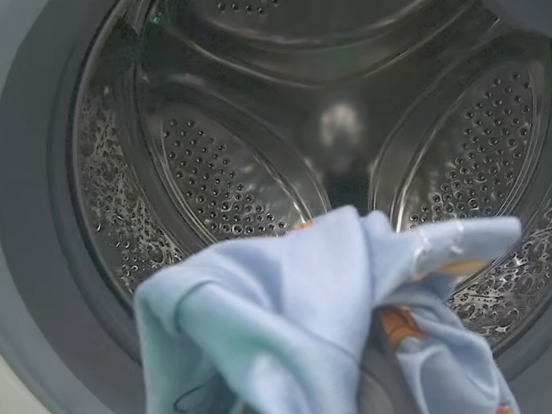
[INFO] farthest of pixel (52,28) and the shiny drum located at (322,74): the shiny drum located at (322,74)
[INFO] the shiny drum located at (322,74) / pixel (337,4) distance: 70 mm
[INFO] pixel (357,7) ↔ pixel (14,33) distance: 359 mm
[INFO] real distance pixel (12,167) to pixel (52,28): 64 mm
